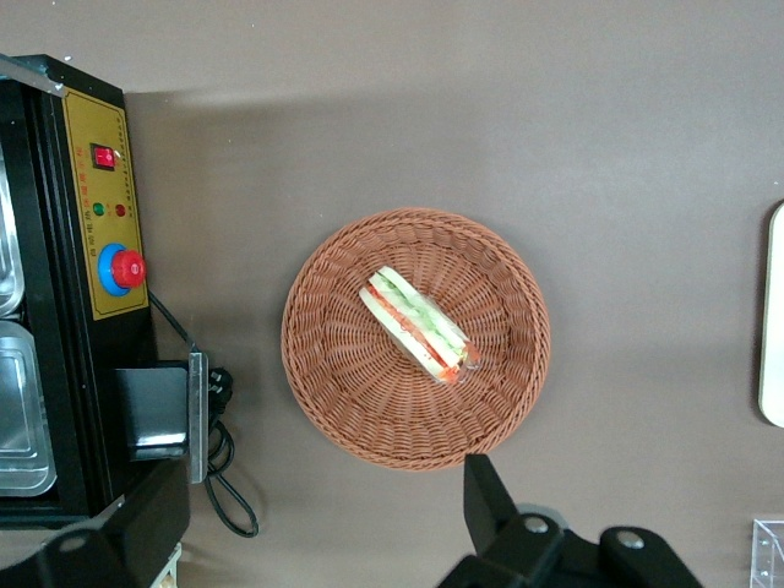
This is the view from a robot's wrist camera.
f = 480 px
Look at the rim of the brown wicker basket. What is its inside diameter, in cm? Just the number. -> 27.3
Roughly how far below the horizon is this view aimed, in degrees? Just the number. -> 81
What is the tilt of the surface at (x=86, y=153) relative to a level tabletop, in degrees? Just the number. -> 87
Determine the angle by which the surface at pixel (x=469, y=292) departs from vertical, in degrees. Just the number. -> 88
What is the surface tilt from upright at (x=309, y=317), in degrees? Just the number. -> 31
